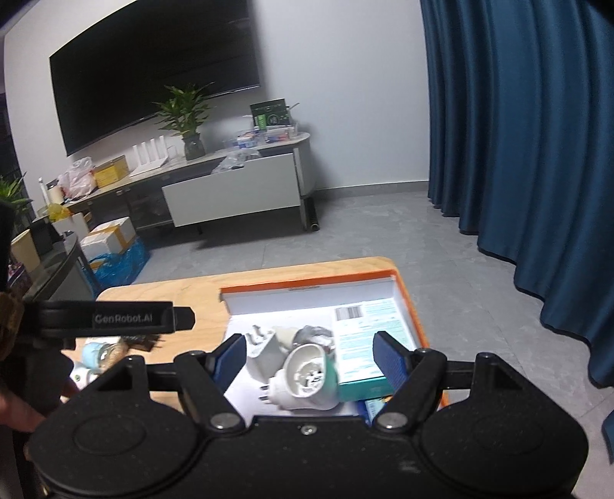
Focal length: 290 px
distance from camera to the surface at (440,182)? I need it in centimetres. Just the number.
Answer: 133.5
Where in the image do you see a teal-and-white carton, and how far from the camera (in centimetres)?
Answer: (365,338), 24.1 cm
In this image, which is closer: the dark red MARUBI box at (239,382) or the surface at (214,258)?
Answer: Can't see any dark red MARUBI box
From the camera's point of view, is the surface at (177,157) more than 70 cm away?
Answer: Yes
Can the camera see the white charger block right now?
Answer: Yes
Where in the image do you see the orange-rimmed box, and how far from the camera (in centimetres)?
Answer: (410,309), 28.9 cm
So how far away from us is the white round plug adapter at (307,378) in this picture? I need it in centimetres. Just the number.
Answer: 23.7
